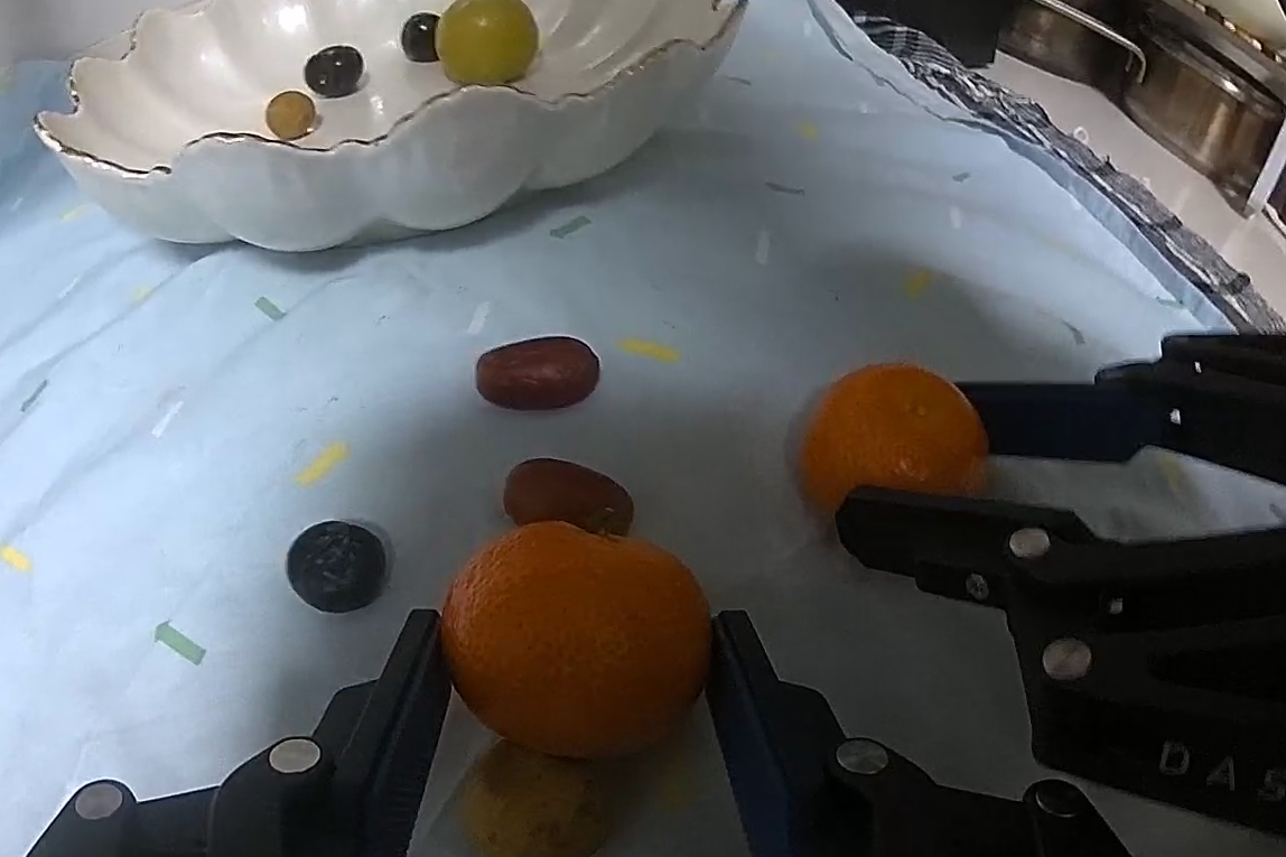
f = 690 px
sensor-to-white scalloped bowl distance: 9.9 in
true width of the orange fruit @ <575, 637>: 1.7 in
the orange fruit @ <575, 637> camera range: 4.0 in
